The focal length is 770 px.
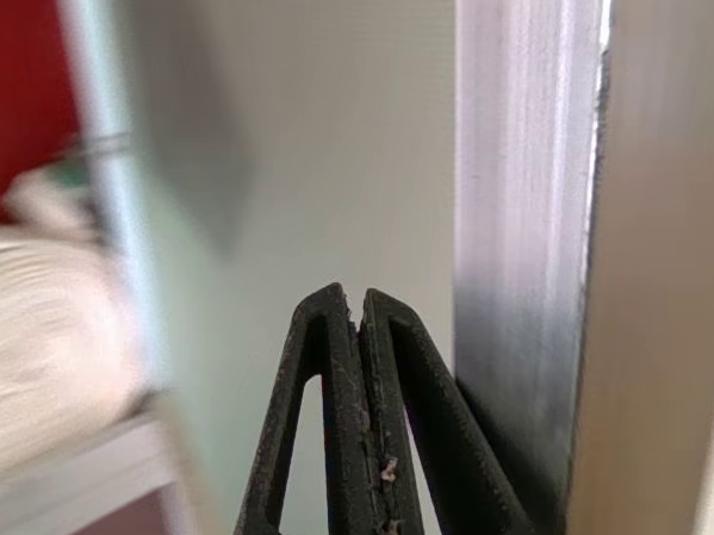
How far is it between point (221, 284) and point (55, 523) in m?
0.30

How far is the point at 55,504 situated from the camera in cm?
66.1

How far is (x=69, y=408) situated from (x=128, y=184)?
234 millimetres

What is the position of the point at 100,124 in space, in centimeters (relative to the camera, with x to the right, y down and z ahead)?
(-20.3, -11.3, 60.6)

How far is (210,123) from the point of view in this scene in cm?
50.1

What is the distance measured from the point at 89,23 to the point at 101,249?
191 mm

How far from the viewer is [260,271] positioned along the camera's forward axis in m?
0.51

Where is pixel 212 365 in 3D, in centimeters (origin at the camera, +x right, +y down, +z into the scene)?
(-11.8, 7.9, 61.8)

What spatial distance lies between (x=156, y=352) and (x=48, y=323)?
104mm

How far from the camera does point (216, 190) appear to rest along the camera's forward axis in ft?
1.72

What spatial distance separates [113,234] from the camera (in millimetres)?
659

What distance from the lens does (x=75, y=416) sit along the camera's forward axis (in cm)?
71.0

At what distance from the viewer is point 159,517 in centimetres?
75.5

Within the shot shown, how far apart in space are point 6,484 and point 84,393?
109 millimetres

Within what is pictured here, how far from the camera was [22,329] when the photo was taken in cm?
65.0

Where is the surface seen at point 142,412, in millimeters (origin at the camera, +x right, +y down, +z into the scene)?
(-214, 143, 744)

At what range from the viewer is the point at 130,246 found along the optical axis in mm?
651

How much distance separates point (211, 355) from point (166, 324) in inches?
3.36
